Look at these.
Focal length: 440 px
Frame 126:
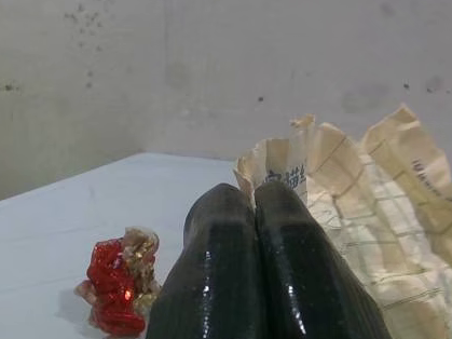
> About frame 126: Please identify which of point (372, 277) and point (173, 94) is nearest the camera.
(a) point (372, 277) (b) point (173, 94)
(a)
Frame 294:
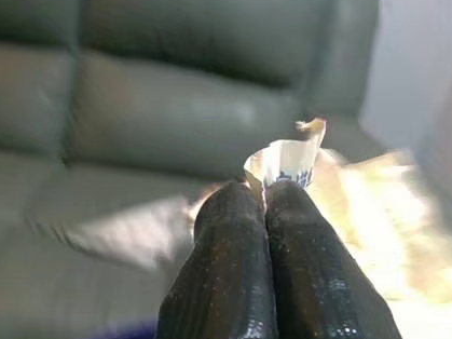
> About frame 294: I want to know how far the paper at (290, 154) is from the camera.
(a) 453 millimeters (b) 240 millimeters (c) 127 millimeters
(c)
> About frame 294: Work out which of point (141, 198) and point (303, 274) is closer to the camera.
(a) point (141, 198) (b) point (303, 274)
(b)
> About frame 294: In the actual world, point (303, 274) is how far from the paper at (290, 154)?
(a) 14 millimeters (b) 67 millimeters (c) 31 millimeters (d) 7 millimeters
(b)
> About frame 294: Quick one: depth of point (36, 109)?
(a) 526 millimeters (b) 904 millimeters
(b)
